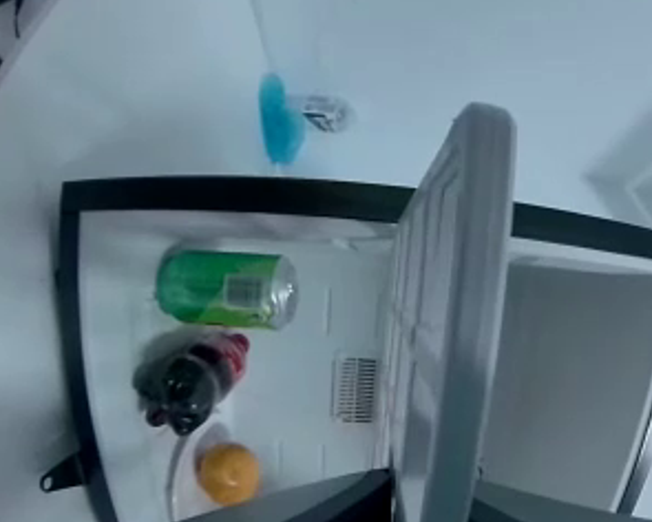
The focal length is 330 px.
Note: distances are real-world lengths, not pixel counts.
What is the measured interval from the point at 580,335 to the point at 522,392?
138 mm

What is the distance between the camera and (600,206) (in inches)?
29.03

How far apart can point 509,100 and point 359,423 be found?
0.69 m

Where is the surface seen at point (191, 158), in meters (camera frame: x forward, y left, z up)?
(0.418, 0.170, 0.130)

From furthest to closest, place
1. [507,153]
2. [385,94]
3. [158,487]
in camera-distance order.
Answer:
[385,94] → [158,487] → [507,153]

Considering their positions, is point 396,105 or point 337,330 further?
point 396,105

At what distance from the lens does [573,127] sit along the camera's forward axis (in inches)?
24.38

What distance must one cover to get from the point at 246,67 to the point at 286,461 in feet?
2.00

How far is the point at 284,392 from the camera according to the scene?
1.344 feet

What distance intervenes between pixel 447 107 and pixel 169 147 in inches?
22.36

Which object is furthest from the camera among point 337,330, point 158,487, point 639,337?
point 337,330

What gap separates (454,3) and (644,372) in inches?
22.53

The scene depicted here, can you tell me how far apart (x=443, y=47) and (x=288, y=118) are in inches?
12.82

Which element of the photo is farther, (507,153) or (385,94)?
(385,94)

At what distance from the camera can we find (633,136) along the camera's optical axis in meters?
0.57

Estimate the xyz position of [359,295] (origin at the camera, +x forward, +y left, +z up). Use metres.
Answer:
(0.398, -0.039, -0.041)

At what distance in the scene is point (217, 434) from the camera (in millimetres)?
371

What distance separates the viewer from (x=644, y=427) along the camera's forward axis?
15.6 cm

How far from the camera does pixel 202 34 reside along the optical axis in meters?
0.39

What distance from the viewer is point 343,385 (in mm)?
400

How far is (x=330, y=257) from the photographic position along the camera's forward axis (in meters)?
0.40

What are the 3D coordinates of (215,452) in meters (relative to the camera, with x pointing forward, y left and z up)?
(0.320, 0.124, -0.197)

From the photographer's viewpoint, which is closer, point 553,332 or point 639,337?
point 639,337
